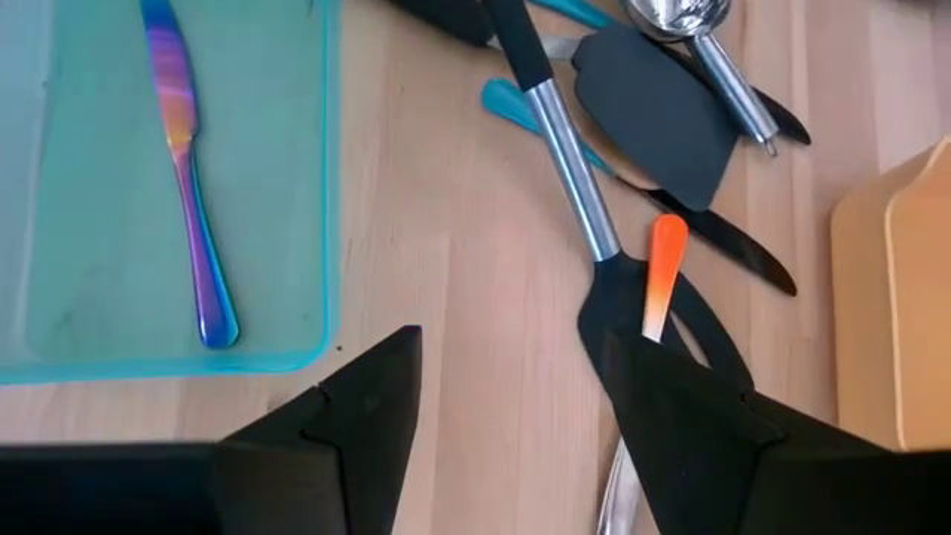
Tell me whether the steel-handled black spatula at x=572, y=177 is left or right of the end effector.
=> right
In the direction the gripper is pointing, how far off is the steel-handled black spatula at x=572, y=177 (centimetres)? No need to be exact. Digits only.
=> 17
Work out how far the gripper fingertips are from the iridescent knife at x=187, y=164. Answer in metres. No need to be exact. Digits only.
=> 0.26
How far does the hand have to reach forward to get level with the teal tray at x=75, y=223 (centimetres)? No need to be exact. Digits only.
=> 17
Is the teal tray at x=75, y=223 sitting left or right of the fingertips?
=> left
